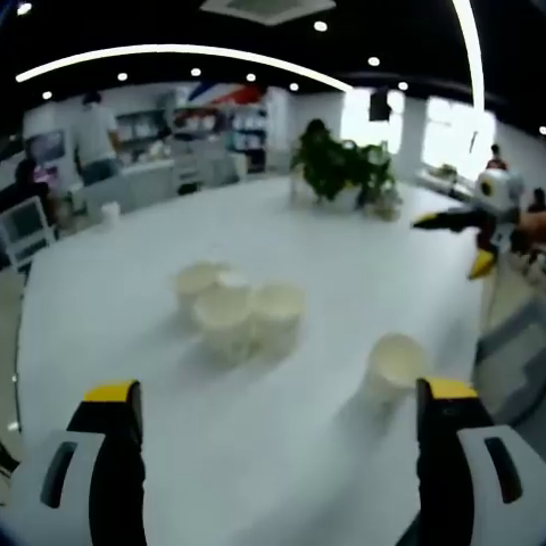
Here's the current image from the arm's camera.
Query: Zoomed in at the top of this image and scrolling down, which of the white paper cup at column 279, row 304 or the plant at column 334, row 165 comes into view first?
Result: the plant
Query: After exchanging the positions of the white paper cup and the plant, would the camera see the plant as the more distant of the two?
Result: no
